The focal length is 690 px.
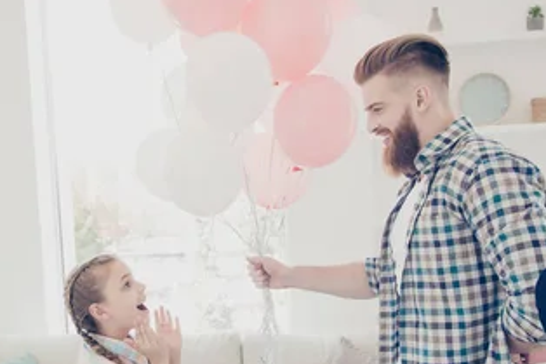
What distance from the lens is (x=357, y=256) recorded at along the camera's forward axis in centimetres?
338

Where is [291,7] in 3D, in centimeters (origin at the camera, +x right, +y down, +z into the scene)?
(4, -46, 190)

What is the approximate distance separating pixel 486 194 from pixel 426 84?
31cm

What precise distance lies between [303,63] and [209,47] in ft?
1.01

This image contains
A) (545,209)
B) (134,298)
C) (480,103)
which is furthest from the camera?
(480,103)

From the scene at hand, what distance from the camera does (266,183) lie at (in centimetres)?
218

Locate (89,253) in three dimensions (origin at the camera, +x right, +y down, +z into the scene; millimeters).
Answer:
(-992, 385, 3664)

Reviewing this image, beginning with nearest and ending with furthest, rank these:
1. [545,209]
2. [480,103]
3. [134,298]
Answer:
[545,209] < [134,298] < [480,103]

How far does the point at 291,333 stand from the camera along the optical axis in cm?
329

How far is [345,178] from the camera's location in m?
3.38

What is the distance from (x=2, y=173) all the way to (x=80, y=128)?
491 mm

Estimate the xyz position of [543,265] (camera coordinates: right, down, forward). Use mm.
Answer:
(473, 150, 1304)

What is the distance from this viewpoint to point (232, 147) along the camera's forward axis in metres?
1.96

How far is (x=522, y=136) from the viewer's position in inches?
136

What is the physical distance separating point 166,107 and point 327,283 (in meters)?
0.83

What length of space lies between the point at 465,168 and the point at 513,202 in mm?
121

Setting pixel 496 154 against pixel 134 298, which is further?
pixel 134 298

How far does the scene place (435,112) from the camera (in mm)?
1558

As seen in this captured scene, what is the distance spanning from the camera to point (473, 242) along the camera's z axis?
4.77 ft

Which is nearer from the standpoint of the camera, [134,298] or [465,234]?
[465,234]

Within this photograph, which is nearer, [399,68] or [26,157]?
[399,68]

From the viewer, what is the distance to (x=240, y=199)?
137 inches

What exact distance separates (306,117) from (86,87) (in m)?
2.07
